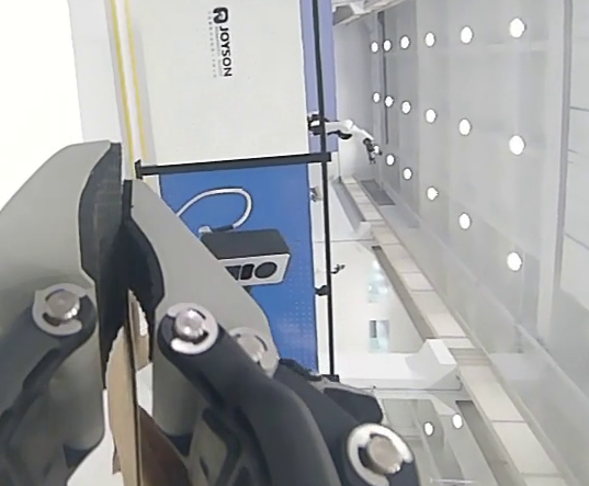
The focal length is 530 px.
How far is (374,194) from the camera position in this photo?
8.226 meters

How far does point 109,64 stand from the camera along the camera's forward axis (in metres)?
2.683

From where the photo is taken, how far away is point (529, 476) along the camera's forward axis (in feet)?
19.845

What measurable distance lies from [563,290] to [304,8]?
4.554m

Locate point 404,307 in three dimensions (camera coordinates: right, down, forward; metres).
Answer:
(1.341, 0.808, 7.538)

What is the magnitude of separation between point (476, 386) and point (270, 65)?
497.8 cm

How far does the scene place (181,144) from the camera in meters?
3.186

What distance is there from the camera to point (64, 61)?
64.7 centimetres

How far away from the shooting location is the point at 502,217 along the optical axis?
690.7 centimetres

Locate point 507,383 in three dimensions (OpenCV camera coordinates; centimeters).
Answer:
(226.1, 152.0, 681.3)

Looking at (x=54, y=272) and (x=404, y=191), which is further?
(x=404, y=191)

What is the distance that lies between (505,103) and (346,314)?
9.841ft

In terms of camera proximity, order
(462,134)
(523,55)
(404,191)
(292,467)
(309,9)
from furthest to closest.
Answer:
(404,191) > (462,134) > (523,55) > (309,9) > (292,467)

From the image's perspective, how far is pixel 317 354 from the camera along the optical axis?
374.2 cm

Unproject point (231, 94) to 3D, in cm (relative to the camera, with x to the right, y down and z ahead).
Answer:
(-34.6, -87.1, 310.1)

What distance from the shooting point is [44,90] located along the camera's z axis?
589 millimetres

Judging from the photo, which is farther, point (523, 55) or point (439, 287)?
point (439, 287)

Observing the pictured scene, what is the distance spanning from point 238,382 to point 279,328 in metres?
3.545

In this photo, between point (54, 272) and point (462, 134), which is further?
point (462, 134)

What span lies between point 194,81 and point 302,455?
3.197m

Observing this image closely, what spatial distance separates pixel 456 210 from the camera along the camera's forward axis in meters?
7.586

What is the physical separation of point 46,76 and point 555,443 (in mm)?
6764

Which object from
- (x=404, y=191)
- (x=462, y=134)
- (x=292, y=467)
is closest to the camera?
(x=292, y=467)
